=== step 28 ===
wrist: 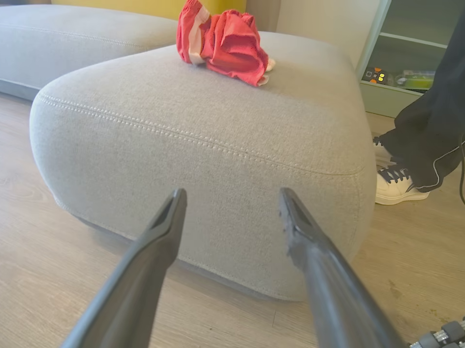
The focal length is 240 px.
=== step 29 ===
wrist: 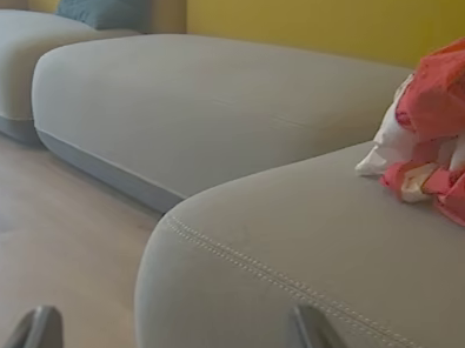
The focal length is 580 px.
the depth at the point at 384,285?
0.469 metres

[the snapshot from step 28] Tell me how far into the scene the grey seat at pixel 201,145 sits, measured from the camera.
0.289 metres

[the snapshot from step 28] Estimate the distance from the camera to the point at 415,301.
0.505 metres

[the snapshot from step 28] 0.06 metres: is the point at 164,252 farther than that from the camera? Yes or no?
Yes

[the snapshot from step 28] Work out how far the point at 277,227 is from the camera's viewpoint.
0.288 metres

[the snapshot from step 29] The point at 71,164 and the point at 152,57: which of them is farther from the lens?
The point at 71,164

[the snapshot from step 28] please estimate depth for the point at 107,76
0.371 metres

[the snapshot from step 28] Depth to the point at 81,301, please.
0.445 metres

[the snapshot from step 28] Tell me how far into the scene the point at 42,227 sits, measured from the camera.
0.564 metres

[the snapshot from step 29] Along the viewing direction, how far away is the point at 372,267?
0.489 metres

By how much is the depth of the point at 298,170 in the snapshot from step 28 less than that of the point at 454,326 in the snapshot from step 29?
0.155 metres

